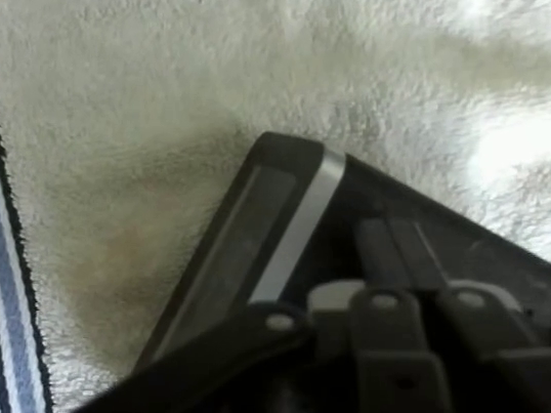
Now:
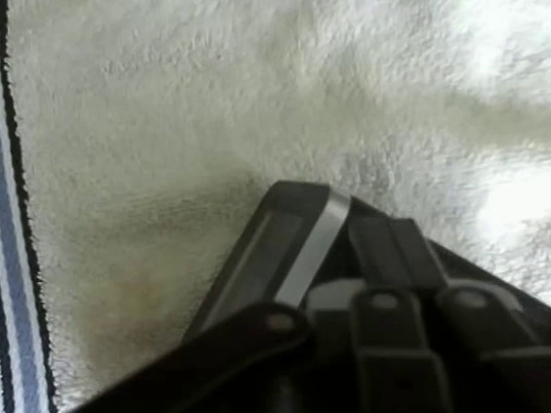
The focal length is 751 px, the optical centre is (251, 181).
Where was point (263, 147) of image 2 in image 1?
[249, 95]
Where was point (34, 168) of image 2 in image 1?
[10, 123]
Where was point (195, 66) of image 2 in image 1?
[175, 10]
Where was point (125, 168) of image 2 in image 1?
[106, 121]
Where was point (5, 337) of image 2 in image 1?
out of view
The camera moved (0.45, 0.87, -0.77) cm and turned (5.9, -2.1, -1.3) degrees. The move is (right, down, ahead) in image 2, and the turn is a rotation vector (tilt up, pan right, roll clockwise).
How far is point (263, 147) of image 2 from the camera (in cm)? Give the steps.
Same point in image 1: (249, 95)
Lens distortion: small
Without the rotation = (249, 95) rotated by (-5.9, 2.1, 1.3) degrees = (278, 173)
Parallax in y = 173 − 147 = 26 px
Pixels from centre = 173 − 181 = -8 px
Depth = (focal length × move down − pixels from centre × move ahead) ÷ parallax = (751 × 0.87 − (-8) × (-0.77)) ÷ 26 = (653.37 − 6.16) ÷ 26 = 647.21 ÷ 26 = 24.9 cm
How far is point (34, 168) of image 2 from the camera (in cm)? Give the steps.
Same point in image 1: (10, 123)
Lens distortion: small
Without the rotation = (10, 123) rotated by (-5.9, 2.1, 1.3) degrees = (41, 196)
Parallax in y = 196 − 168 = 28 px
Pixels from centre = 196 − 181 = 15 px
Depth = (focal length × move down − pixels from centre × move ahead) ÷ parallax = (751 × 0.87 − 15 × (-0.77)) ÷ 28 = (653.37 − (-11.55)) ÷ 28 = 664.92 ÷ 28 = 23.7 cm
